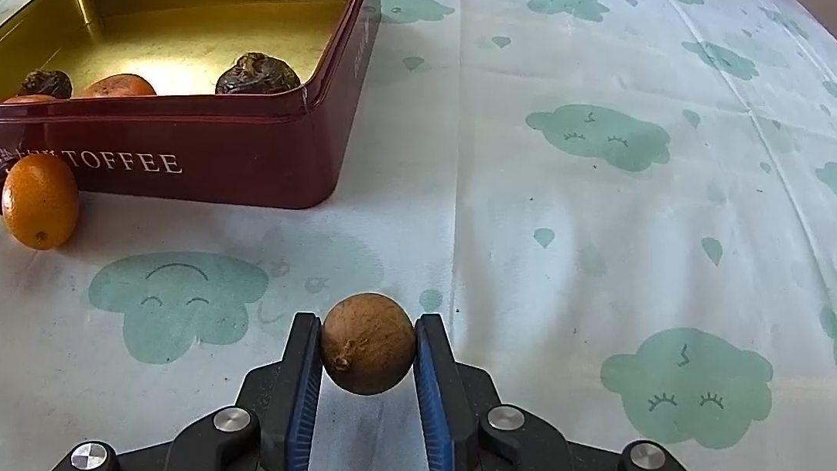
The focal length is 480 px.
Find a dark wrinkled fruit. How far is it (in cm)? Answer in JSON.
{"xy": [254, 73], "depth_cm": 19.8}
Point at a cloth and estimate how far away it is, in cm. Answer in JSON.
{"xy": [654, 207], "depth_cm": 17.3}
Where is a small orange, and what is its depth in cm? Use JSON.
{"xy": [40, 203], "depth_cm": 15.3}
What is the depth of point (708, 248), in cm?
15.8
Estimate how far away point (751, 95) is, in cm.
22.8
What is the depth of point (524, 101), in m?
0.220
